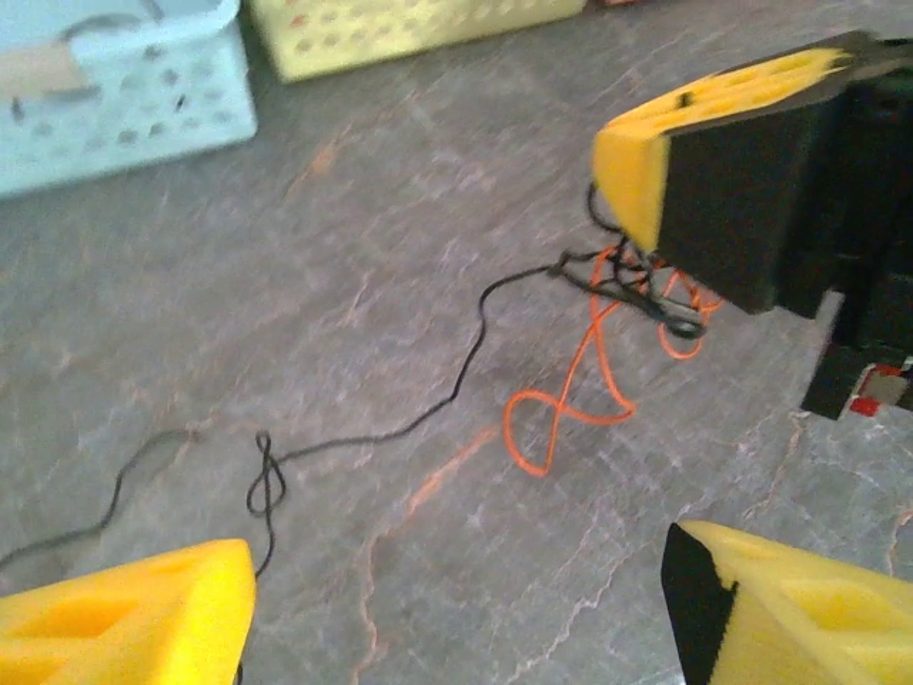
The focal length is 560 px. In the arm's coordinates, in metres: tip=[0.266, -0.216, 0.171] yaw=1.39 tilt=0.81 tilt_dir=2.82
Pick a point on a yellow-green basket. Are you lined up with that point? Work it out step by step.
Yellow-green basket: at (311, 36)
Going straight down, the gripper lands at: (407, 551)
Offset right in the picture ≈ -0.055 m
Offset up in the picture ≈ 0.244 m
Picture right, in the arm's axes = (cos(yaw), sin(yaw)) = (cos(1.39), sin(1.39)) = (0.180, 0.984)
Picture up, in the arm's axes = (-sin(yaw), cos(yaw)) = (-0.984, 0.180)
Move = offset right · picture right + offset up · picture up = -0.055 · (0.180, 0.984) + 0.244 · (-0.984, 0.180) = (-0.250, -0.010) m
Goal = tip + move = (0.266, -0.216) + (-0.250, -0.010) = (0.016, -0.226) m
Distance to move = √((-0.250)² + (-0.010)²) = 0.250 m
Lined up (within 0.02 m)? 0.250 ≥ 0.02, so no
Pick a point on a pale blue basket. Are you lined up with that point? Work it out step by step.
Pale blue basket: at (163, 63)
Going straight down, the gripper lands at: (407, 551)
Offset right in the picture ≈ -0.106 m
Offset up in the picture ≈ 0.187 m
Picture right, in the arm's axes = (cos(yaw), sin(yaw)) = (cos(1.39), sin(1.39)) = (0.180, 0.984)
Picture up, in the arm's axes = (-sin(yaw), cos(yaw)) = (-0.984, 0.180)
Move = offset right · picture right + offset up · picture up = -0.106 · (0.180, 0.984) + 0.187 · (-0.984, 0.180) = (-0.203, -0.071) m
Goal = tip + move = (0.266, -0.216) + (-0.203, -0.071) = (0.063, -0.287) m
Distance to move = √((-0.203)² + (-0.071)²) = 0.215 m
Lined up (within 0.02 m)? 0.215 ≥ 0.02, so no
